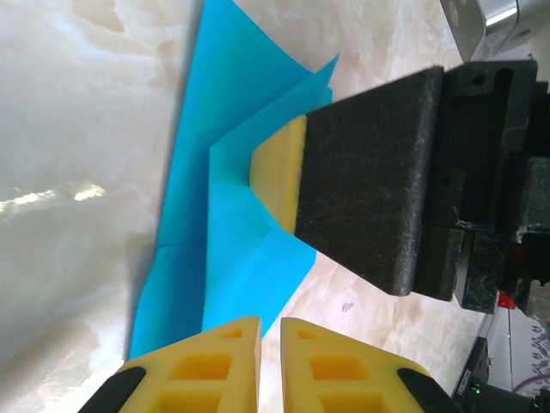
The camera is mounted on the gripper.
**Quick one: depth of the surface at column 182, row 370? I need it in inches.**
The camera is 2.7 in from the surface at column 182, row 370.

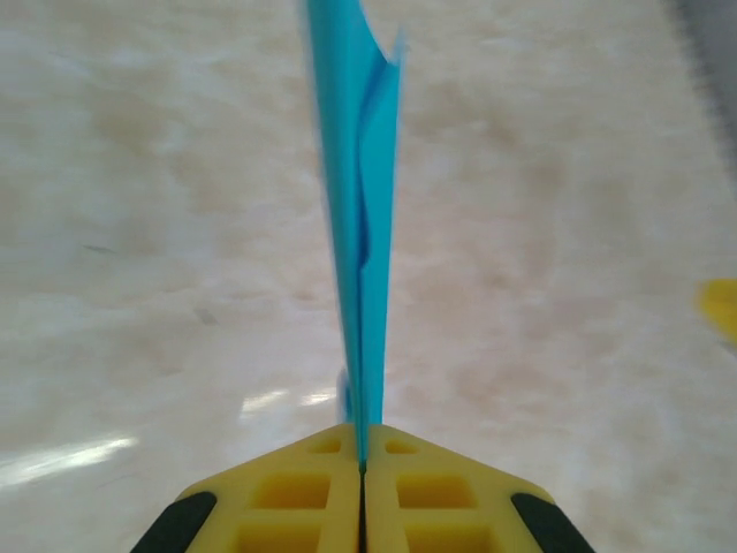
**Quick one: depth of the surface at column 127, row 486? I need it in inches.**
The camera is 8.6 in from the surface at column 127, row 486.

